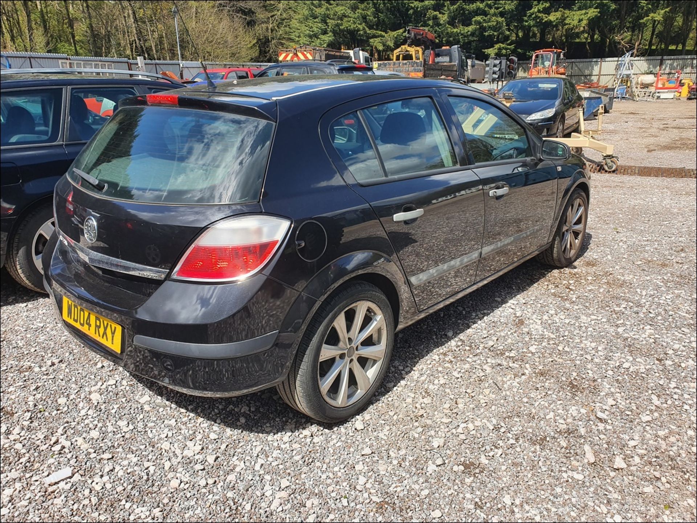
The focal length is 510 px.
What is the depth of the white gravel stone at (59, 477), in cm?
240.6
